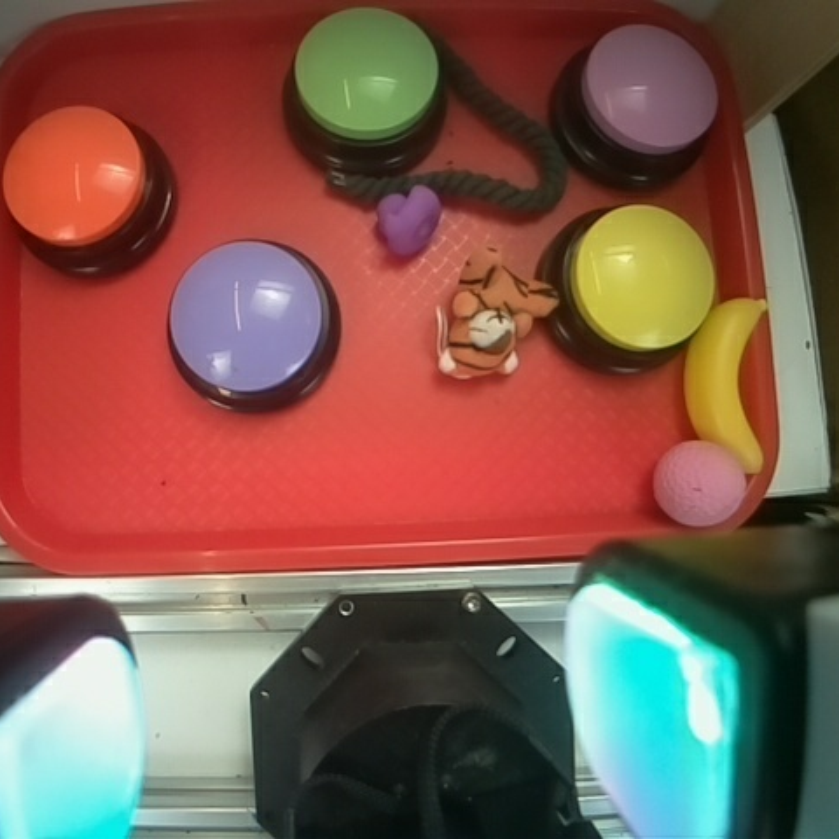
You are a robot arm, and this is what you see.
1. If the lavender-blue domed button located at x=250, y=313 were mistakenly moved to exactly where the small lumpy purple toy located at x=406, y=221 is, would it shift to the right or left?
Right
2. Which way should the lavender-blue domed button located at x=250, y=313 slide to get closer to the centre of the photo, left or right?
Right
